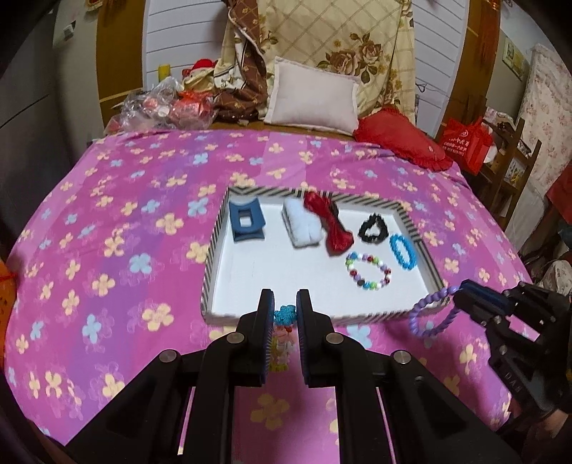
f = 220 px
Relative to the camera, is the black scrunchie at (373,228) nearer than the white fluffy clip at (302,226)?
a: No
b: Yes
a: No
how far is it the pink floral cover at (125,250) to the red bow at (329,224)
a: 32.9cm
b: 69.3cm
a: 32.9cm
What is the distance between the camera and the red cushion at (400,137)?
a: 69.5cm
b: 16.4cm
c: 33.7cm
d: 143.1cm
a: 69.5cm
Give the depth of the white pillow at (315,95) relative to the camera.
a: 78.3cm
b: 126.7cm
a: 78.3cm
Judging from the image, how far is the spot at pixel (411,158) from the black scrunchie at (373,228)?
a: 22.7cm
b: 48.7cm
b: 48.7cm
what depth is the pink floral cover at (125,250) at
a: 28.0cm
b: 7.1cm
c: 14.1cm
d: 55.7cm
a: 28.0cm
